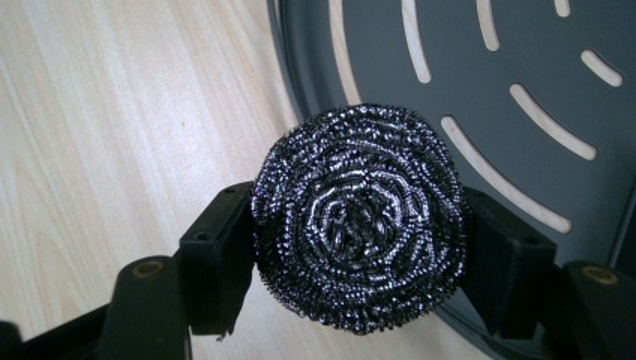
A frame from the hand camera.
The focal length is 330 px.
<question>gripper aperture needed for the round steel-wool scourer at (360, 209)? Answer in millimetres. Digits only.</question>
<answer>49</answer>
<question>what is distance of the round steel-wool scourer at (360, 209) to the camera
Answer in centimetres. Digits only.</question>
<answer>7.0</answer>
